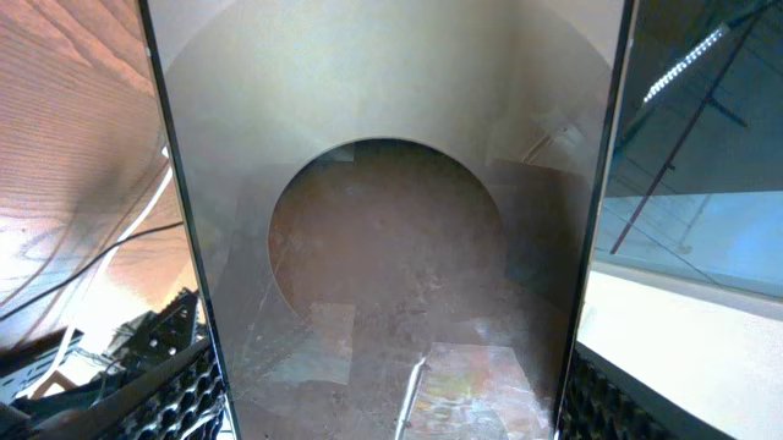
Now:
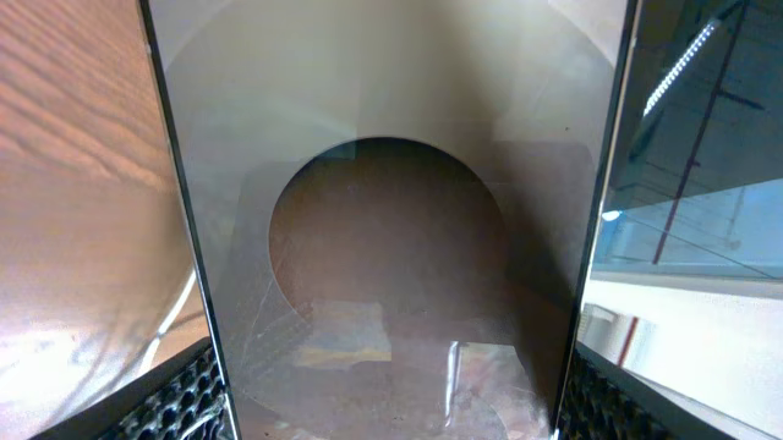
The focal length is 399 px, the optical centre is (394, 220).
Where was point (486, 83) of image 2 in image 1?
moved
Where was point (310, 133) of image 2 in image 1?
moved
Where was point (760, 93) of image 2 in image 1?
[745, 109]
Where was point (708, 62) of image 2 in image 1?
[707, 69]
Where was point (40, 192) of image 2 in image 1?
out of view
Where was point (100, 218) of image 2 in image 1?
[67, 105]
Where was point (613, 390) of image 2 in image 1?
on the gripper
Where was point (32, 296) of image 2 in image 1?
out of view
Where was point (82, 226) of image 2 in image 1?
[45, 110]
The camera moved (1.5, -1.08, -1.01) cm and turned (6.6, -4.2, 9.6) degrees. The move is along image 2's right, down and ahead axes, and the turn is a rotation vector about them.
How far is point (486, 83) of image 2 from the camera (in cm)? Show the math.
Same point in image 1: it moved, so can't triangulate
Depth ≈ 6.6 cm
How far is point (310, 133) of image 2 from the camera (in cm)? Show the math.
Same point in image 1: it moved, so can't triangulate
Depth ≈ 7.0 cm
